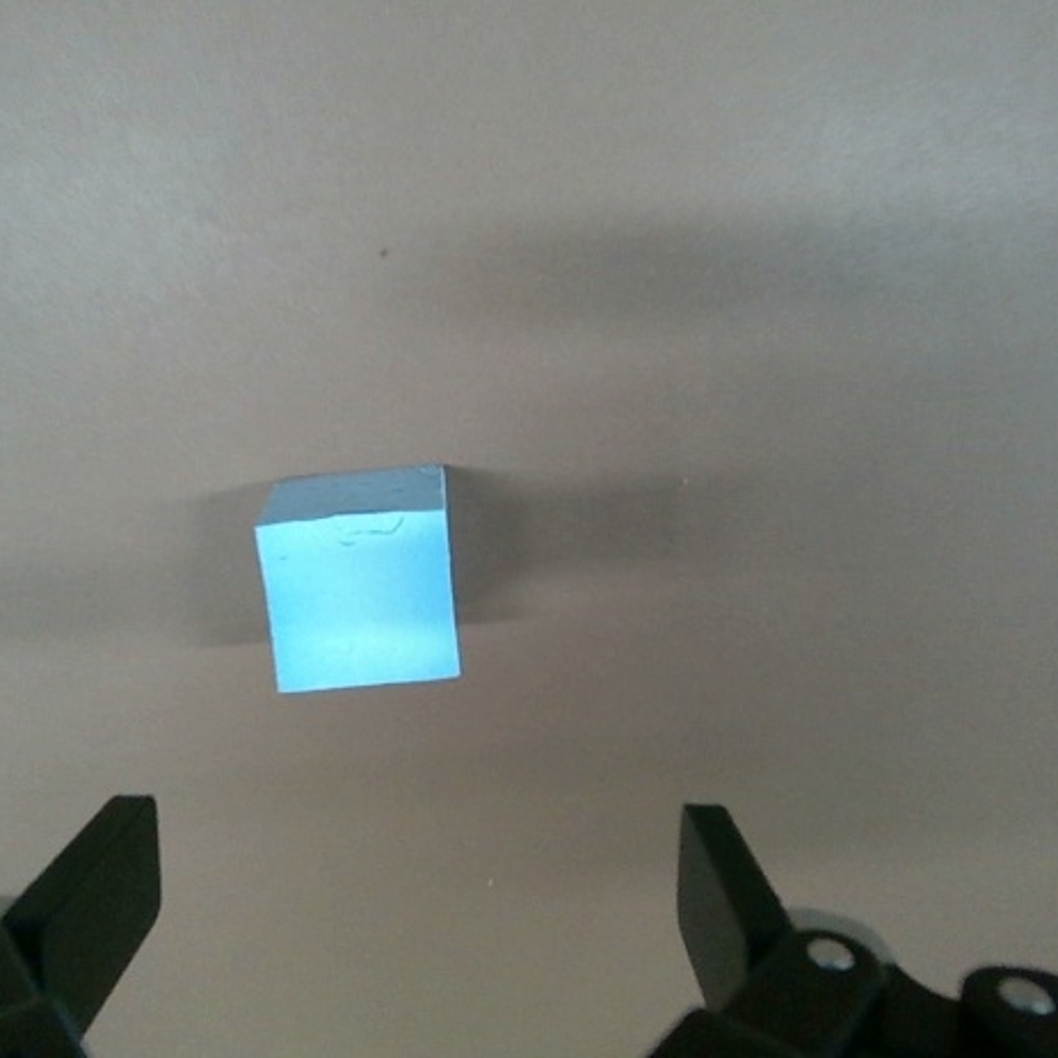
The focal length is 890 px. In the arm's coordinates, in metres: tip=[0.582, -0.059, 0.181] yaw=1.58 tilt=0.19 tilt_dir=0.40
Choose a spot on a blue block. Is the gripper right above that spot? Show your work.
Blue block: pixel (355, 544)
Where the gripper would land: (413, 608)
Gap right in the picture: about -0.017 m
Gap up in the picture: about 0.022 m
Picture right, in the arm's axes = (cos(yaw), sin(yaw)) = (cos(1.58), sin(1.58)) = (-0.009, 1.000)
Picture up, in the arm's axes = (-sin(yaw), cos(yaw)) = (-1.000, -0.009)
Move = gap right * picture right + gap up * picture up = -0.017 * (-0.009, 1.000) + 0.022 * (-1.000, -0.009) = (-0.022, -0.017) m
New position = tip + move = (0.582, -0.059) + (-0.022, -0.017) = (0.560, -0.076) m
Length of the move = sqrt((-0.022)^2 + (-0.017)^2) = 0.028 m
Lined up (within 0.02 m)? 0.028 >= 0.02, so no
